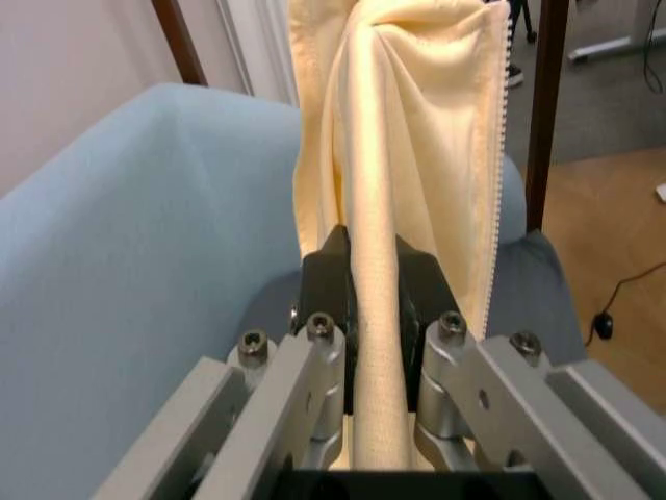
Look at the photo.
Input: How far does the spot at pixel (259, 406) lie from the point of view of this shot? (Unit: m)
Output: Estimated at 0.07 meters.
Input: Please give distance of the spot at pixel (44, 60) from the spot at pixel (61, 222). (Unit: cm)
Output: Close to 25 centimeters.
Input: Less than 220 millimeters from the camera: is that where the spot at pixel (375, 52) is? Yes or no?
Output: yes
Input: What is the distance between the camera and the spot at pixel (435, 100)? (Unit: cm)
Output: That's 16 centimeters.
